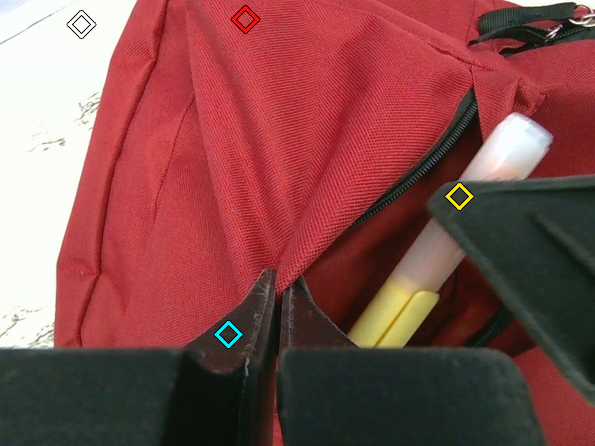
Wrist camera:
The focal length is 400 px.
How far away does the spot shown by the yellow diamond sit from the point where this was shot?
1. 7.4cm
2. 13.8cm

2. 13.8cm

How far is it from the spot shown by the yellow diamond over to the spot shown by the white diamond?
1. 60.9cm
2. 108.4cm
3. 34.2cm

3. 34.2cm

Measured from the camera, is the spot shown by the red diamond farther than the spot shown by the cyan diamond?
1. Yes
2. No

1. Yes

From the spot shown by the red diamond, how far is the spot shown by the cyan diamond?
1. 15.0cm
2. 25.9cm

1. 15.0cm

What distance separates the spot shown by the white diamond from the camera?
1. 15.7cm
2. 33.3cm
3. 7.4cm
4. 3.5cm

2. 33.3cm

